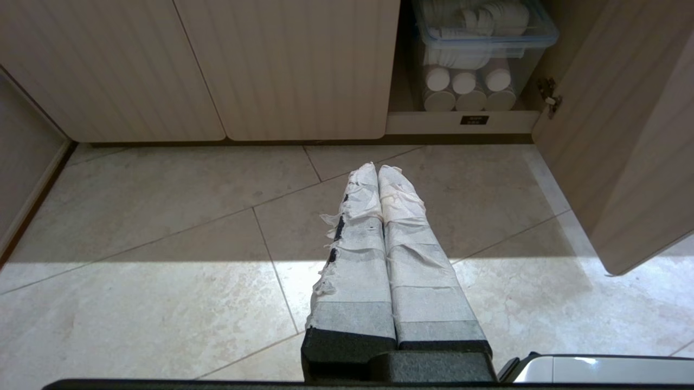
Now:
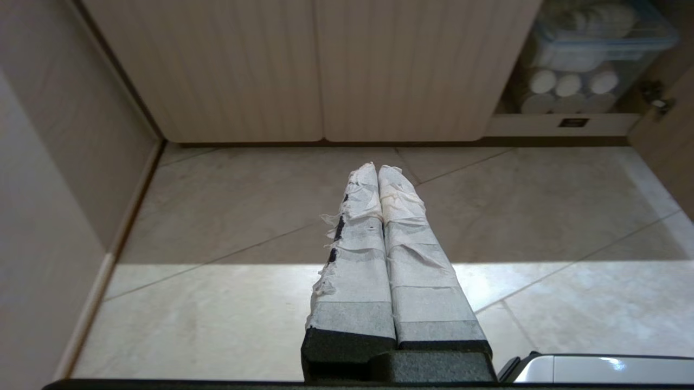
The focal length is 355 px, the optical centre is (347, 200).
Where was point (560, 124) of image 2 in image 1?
[461, 122]
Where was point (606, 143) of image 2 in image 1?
[515, 141]
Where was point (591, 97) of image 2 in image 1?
[492, 94]
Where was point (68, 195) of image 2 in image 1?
out of view
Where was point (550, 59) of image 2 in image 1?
[437, 57]
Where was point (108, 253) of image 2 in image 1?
out of view
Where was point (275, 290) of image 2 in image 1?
[159, 287]
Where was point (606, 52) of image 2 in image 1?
[491, 50]
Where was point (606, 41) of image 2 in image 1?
[487, 39]
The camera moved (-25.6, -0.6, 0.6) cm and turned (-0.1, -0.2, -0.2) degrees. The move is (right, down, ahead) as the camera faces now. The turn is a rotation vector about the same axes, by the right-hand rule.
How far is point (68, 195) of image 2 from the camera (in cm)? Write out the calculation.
Match in image 1: out of view, so can't triangulate
Estimated depth ≈ 67.6 cm
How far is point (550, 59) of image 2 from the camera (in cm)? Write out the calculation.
Match in image 1: (437, 57)
Lens distortion: small
With the camera's turn undone = (437, 57) rotated by (0.1, 0.2, 0.2) degrees = (439, 56)
Disparity in x = 439 − 550 = -111 px
Pixels from centre = 439 − 347 = 92 px
Depth = (focal length × move right − pixels from centre × move ahead) / disparity = (355 × (-25.6) − 92 × 0.6) / (-111) = (-9088 − 55.2) / (-111) = -9143.2 / (-111) = 82.4 cm
